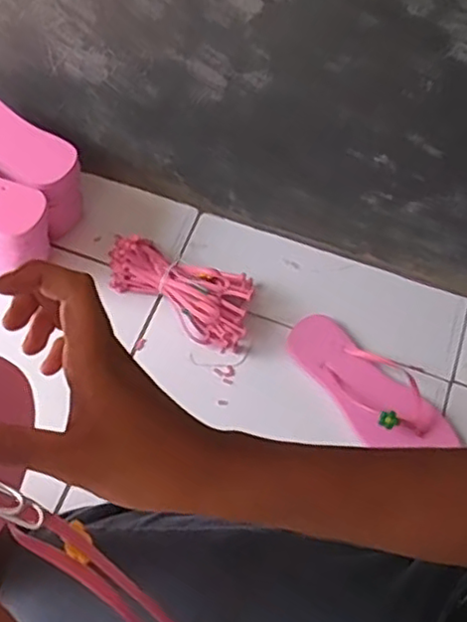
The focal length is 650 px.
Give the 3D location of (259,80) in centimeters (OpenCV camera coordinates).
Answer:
(2.9, -25.8, 72.9)

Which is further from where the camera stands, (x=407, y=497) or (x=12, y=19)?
(x=12, y=19)

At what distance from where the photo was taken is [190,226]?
0.955m

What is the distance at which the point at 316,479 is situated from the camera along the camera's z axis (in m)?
0.358

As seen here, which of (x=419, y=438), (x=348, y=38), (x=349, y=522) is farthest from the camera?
(x=419, y=438)

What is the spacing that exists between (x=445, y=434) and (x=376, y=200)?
0.958 feet

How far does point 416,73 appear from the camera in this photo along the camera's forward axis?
0.650m

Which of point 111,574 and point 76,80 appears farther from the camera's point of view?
point 76,80

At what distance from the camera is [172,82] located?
2.549 feet

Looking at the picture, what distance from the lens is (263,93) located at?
0.743 m

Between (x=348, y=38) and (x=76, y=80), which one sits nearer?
(x=348, y=38)

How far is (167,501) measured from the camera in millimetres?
328

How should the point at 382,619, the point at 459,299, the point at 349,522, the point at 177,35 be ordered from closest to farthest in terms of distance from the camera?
the point at 349,522, the point at 382,619, the point at 177,35, the point at 459,299

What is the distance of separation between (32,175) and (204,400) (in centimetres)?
36.0

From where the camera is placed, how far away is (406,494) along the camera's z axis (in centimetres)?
37.9

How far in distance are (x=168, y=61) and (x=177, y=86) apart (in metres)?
0.036

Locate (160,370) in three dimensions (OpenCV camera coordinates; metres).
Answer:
(-0.096, 0.076, 0.847)

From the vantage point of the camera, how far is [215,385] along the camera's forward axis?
847 millimetres

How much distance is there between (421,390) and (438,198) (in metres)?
0.245

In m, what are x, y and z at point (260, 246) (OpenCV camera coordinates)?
(0.038, -0.092, 0.938)

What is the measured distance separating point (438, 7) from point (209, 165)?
14.57 inches

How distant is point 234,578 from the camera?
0.432m

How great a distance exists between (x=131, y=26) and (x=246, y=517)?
58.4 cm
